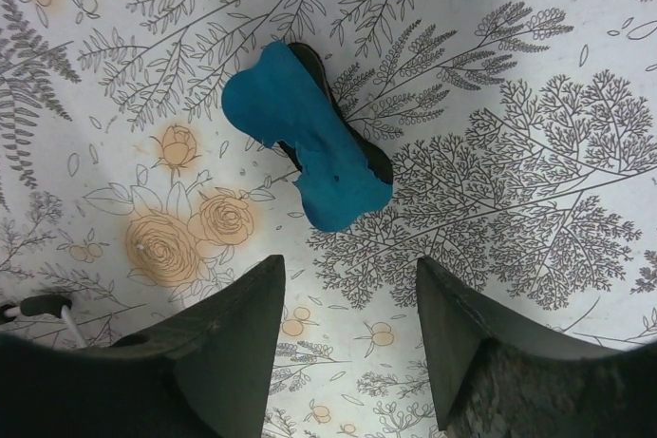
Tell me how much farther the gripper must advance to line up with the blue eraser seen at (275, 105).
~43 mm
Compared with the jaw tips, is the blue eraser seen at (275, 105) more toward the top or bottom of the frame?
Top
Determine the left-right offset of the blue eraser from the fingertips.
Left: 27 mm
